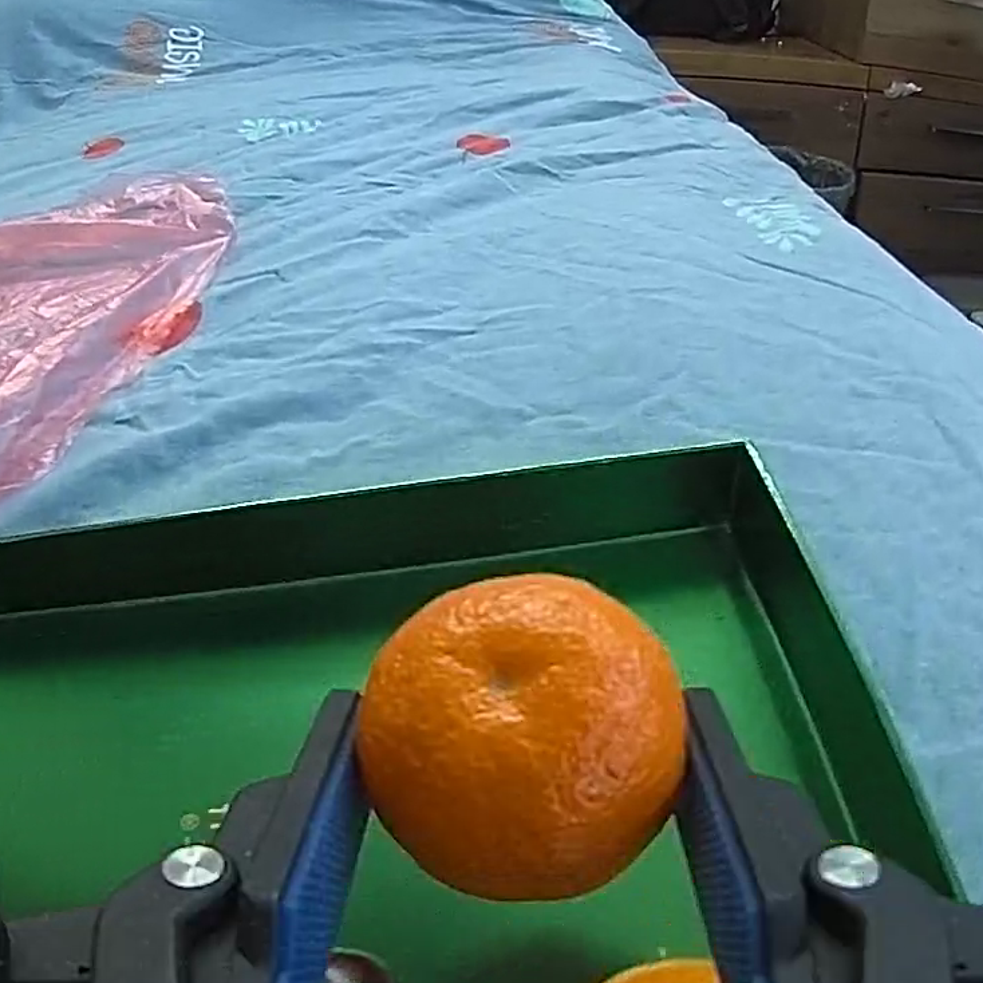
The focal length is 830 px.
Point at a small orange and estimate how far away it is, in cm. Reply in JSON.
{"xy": [524, 711], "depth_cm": 9.4}
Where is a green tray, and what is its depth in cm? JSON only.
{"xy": [91, 687], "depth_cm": 21.3}
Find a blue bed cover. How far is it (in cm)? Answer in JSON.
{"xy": [501, 252], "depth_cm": 41.3}
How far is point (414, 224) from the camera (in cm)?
45.1
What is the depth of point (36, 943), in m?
0.067
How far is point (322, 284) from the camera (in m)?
0.393
